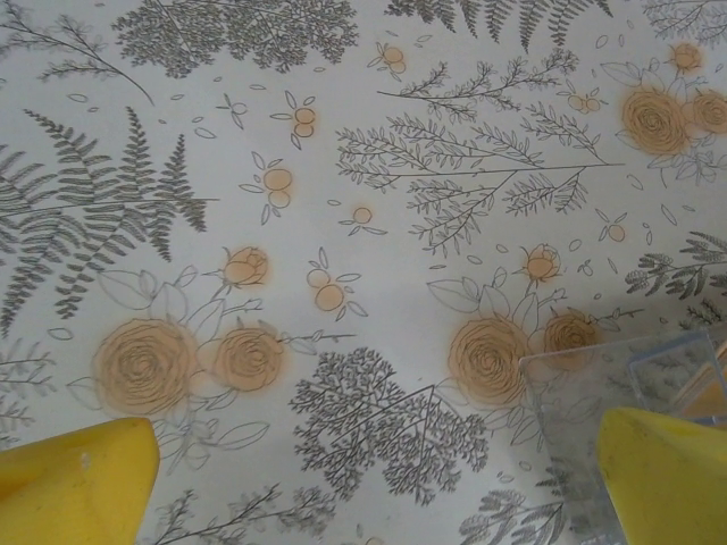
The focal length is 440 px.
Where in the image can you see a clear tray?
(579, 386)

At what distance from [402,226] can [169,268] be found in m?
0.106

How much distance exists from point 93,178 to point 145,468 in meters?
0.153

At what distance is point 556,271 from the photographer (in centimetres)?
21.6

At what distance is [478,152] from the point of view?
0.228m

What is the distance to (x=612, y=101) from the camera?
0.818 ft

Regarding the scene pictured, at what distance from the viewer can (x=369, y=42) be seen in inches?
9.27

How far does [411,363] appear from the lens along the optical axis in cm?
19.5

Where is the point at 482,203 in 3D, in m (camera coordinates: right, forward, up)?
(0.057, 0.220, 0.035)

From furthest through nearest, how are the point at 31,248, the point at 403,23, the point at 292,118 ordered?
the point at 403,23
the point at 292,118
the point at 31,248

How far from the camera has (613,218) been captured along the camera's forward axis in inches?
9.03

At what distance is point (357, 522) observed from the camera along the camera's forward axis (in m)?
0.175

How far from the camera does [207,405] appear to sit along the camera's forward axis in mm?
178

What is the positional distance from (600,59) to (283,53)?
0.182 metres

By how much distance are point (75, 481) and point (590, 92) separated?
0.283 m

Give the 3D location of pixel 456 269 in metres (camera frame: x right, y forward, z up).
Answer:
(0.042, 0.209, 0.002)

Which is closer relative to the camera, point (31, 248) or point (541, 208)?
point (31, 248)

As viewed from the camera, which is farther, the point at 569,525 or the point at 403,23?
the point at 403,23
